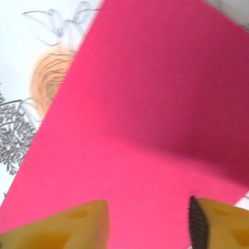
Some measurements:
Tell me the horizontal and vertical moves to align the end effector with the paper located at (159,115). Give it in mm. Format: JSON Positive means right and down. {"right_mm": 4, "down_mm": -20}
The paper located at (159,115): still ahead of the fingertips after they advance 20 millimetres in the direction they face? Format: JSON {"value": true}
